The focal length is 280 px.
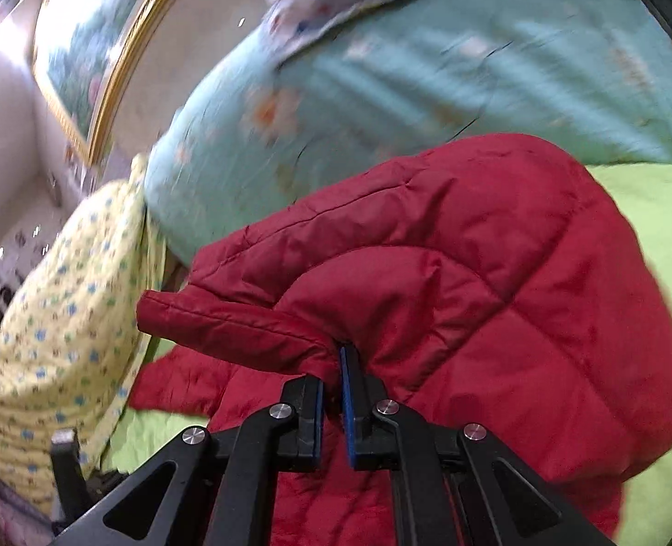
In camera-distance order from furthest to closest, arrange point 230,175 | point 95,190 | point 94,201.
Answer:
point 95,190
point 94,201
point 230,175

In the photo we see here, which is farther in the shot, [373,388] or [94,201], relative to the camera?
[94,201]

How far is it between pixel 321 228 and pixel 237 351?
0.072m

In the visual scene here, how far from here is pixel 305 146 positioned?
1.239 ft

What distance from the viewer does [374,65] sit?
27.7cm

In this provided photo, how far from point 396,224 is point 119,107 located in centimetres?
121.2

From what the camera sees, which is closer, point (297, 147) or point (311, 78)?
point (311, 78)

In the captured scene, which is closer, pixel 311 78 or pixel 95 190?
pixel 311 78

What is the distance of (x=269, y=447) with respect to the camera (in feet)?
0.195

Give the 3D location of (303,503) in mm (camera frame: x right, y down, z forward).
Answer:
(-27, 196, 182)

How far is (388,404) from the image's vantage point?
0.075m

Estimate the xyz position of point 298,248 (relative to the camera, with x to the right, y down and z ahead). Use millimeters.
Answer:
(-19, -13, 143)

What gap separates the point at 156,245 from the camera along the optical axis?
673mm

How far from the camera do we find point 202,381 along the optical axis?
35.8 cm

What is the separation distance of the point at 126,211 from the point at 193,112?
400mm

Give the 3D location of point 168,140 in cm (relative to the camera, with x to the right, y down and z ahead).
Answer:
(-37.2, -29.9, 50.3)

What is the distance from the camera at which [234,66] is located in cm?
33.2

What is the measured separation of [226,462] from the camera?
59mm

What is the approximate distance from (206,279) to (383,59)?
0.315 m

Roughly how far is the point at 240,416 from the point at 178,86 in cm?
85.7

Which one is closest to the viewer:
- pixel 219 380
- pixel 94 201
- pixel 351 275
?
pixel 351 275

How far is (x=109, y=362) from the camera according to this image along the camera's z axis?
0.493m

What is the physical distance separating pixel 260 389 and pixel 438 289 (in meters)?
0.259
